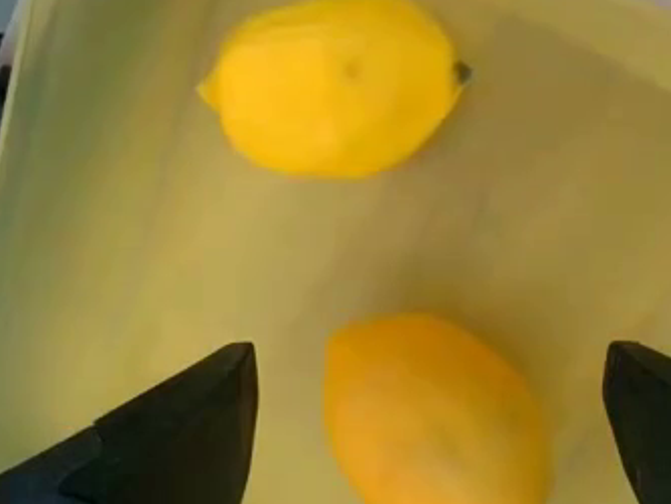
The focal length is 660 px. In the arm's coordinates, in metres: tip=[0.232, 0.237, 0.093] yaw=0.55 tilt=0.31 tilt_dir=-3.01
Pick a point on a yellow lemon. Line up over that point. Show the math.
Yellow lemon: pixel (434, 414)
Going straight down, the gripper lands at: (494, 255)
Offset right in the image ≈ -0.009 m
Offset up in the image ≈ -0.034 m
Image right, in the arm's axes = (cos(yaw), sin(yaw)) = (cos(0.55), sin(0.55)) = (0.853, 0.523)
Image up, in the arm's axes = (-sin(yaw), cos(yaw)) = (-0.523, 0.853)
Move = offset right × image right + offset up × image up = -0.009 × (0.853, 0.523) + (-0.034) × (-0.523, 0.853) = (0.010, -0.034) m
Target = tip + move = (0.232, 0.237) + (0.010, -0.034) = (0.242, 0.203) m
Length of the move = √(0.010² + (-0.034)²) = 0.035 m
Lined up to begin with (within 0.02 m)? 0.035 ≥ 0.02, so no
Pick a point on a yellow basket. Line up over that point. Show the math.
Yellow basket: pixel (667, 196)
Going straight down, the gripper lands at: (494, 255)
Offset right in the image ≈ 0.048 m
Offset up in the image ≈ 0.020 m
Image right, in the arm's axes = (cos(yaw), sin(yaw)) = (cos(0.55), sin(0.55)) = (0.853, 0.523)
Image up, in the arm's axes = (-sin(yaw), cos(yaw)) = (-0.523, 0.853)
Move = offset right × image right + offset up × image up = 0.048 × (0.853, 0.523) + 0.020 × (-0.523, 0.853) = (0.030, 0.042) m
Target = tip + move = (0.232, 0.237) + (0.030, 0.042) = (0.262, 0.279) m
Length of the move = √(0.030² + 0.042²) = 0.052 m
Lined up to begin with (within 0.02 m)? 0.052 ≥ 0.02, so no
